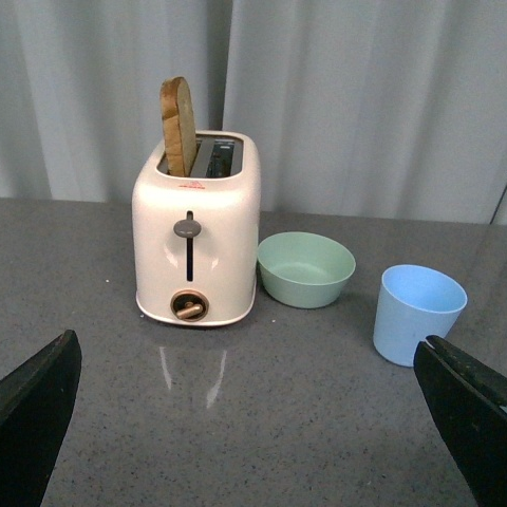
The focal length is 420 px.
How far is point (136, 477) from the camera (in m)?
0.32
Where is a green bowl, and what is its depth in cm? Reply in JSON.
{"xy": [306, 268], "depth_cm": 57.1}
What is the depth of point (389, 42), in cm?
57.7
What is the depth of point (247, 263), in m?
0.43
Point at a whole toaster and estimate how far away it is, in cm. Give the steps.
Position in the image: (193, 222)
Endpoints: (133, 228), (258, 228)
Span in pixels = 258 - 133 = 125 px
Physical span ≈ 12.2 cm
Depth = focal length · physical span / span in pixels = 420 · 12.2 / 125 = 41.0 cm
